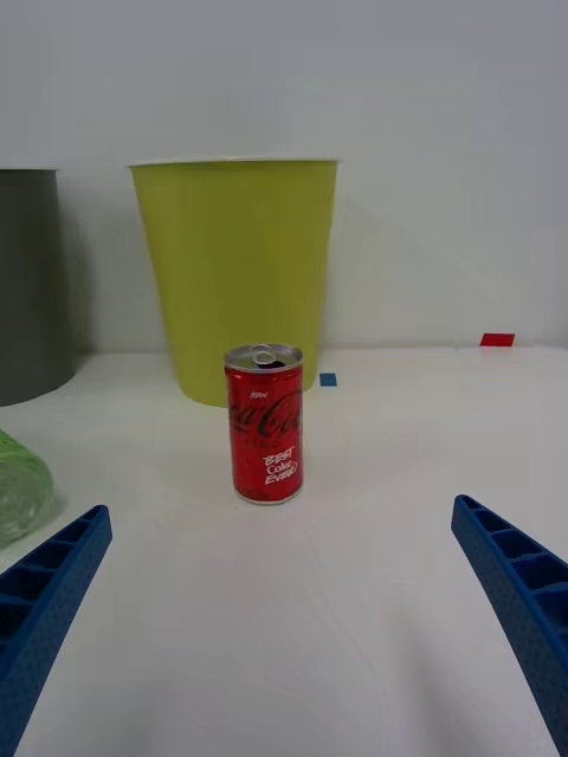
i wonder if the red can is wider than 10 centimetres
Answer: Nope
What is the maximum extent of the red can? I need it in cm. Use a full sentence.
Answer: Measured end to end, the red can is approximately 11 centimetres.
